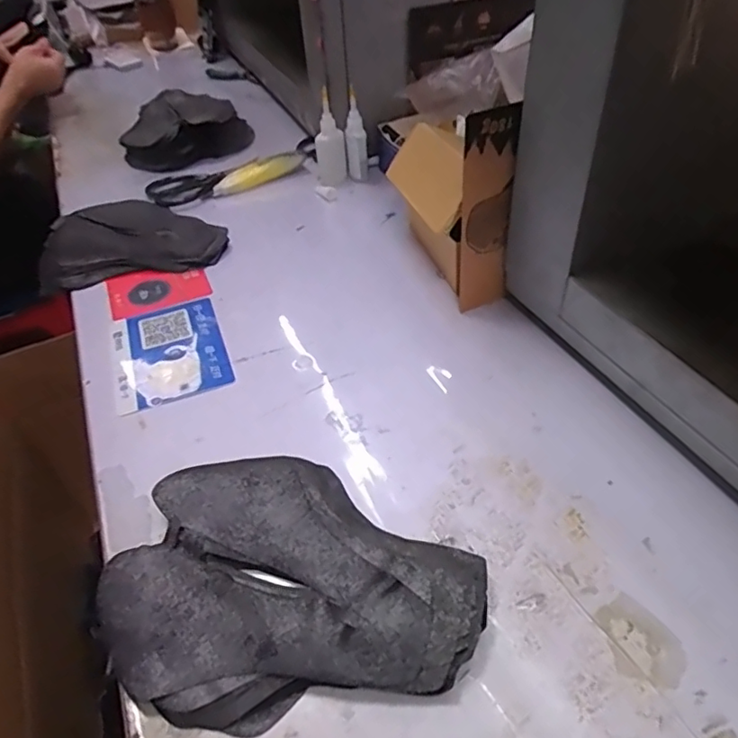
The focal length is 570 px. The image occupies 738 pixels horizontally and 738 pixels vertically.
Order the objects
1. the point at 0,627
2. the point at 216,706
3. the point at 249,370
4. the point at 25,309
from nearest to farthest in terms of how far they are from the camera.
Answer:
the point at 216,706
the point at 249,370
the point at 0,627
the point at 25,309

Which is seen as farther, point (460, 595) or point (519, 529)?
point (519, 529)

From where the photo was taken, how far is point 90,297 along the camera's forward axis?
709 millimetres

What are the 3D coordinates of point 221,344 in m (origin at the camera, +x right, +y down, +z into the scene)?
(-0.163, -0.027, 0.628)

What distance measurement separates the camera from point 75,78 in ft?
4.725

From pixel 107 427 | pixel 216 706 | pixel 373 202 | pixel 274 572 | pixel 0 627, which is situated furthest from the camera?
pixel 0 627

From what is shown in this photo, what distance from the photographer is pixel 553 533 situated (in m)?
0.444

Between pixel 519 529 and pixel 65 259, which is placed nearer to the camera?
pixel 519 529

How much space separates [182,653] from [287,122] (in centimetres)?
93.5

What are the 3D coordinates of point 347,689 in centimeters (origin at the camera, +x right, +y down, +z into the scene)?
(-1.4, 21.1, 37.4)

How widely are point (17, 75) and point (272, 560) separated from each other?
132.8cm

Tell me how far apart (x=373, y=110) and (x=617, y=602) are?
2.401ft

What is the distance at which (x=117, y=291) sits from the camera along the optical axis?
720 mm

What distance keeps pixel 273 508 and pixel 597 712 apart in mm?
263

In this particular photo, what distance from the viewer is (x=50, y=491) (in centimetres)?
105.6

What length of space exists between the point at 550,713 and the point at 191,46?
1678 millimetres

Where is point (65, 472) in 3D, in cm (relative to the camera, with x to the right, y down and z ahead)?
(-56.6, 19.4, 105.8)

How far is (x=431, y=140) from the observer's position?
718 millimetres

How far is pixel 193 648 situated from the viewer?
0.384 m

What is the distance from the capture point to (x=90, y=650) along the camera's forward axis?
3.424ft

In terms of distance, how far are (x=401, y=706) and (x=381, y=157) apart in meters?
0.769

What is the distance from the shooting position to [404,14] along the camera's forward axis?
794 millimetres

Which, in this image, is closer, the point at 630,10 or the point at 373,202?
the point at 630,10
